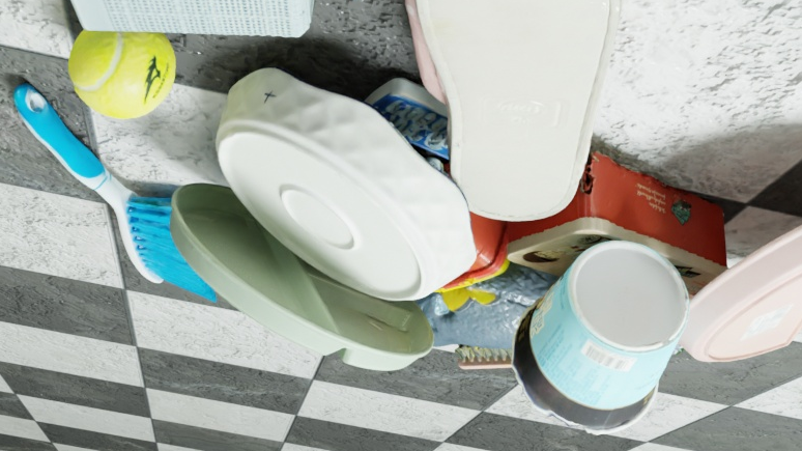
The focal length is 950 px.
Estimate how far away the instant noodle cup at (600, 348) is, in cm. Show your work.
Opposite edges: (644, 245), (558, 418)
Physical size across the line of sight: about 13.2 cm
Size in the image = sqrt((644 - 558)^2 + (418 - 245)^2) = 193 px
Depth = focal length * physical size / size in the image = 950 * 13.2 / 193 = 65.0 cm
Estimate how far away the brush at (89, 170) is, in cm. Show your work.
Opposite edges: (30, 84), (192, 293)
Physical size across the line of sight: about 22.7 cm
Size in the image = sqrt((192 - 30)^2 + (293 - 84)^2) = 264 px
Depth = focal length * physical size / size in the image = 950 * 22.7 / 264 = 81.7 cm
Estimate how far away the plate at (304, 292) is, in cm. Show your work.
Opposite edges: (172, 197), (426, 355)
Physical size across the line of sight: about 23.0 cm
Size in the image = sqrt((426 - 172)^2 + (355 - 197)^2) = 299 px
Depth = focal length * physical size / size in the image = 950 * 23.0 / 299 = 73.1 cm
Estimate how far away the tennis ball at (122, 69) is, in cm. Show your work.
Opposite edges: (68, 74), (176, 74)
Physical size across the line of sight: about 6.8 cm
Size in the image = 176 - 68 = 108 px
Depth = focal length * physical size / size in the image = 950 * 6.8 / 108 = 59.8 cm
